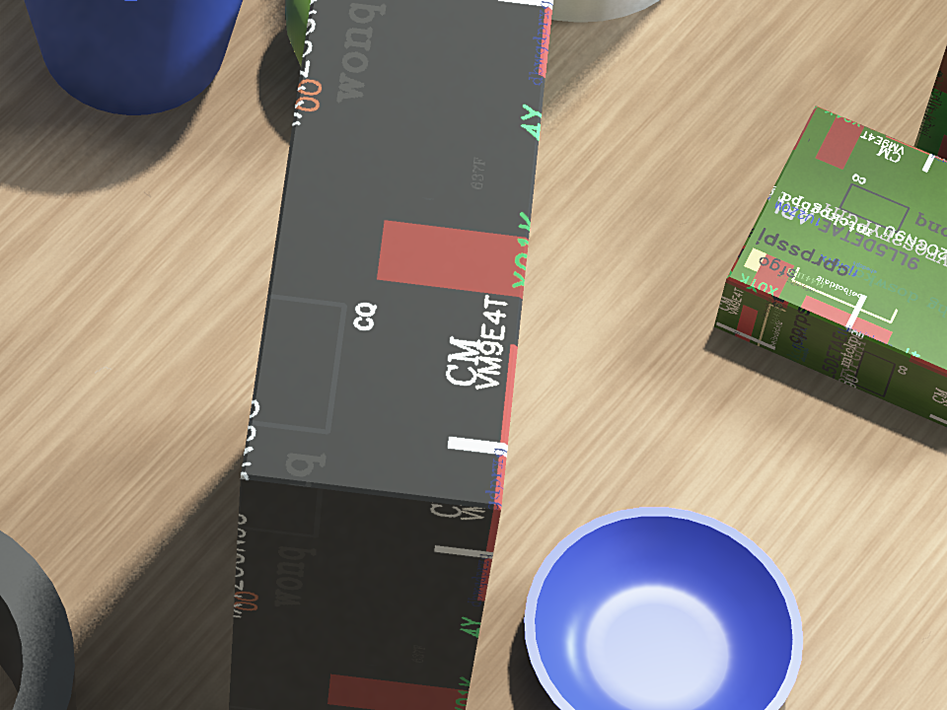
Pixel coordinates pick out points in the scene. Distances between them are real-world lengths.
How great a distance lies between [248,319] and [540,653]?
0.150 m

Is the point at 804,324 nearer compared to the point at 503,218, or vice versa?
the point at 503,218

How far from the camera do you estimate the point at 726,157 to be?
1.142 m

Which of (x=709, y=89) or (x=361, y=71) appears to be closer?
(x=361, y=71)

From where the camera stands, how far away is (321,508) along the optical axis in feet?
2.430

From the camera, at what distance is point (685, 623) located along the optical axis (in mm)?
1047

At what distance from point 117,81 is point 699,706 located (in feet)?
0.884

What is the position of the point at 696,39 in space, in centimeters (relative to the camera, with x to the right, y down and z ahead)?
(7.3, -10.3, 116.6)

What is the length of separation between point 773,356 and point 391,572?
0.363m

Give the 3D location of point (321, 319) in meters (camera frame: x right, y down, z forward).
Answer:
(-0.032, -0.008, 0.754)

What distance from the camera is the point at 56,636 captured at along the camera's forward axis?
0.980m

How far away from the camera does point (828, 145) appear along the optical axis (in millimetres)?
1112

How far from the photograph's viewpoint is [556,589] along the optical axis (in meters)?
1.040

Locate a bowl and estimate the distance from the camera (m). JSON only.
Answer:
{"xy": [662, 617], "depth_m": 1.048}

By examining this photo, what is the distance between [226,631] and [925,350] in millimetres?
228

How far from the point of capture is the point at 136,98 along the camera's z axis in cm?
112.1

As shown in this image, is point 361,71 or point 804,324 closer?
point 361,71

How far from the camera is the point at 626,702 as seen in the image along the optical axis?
3.386 feet
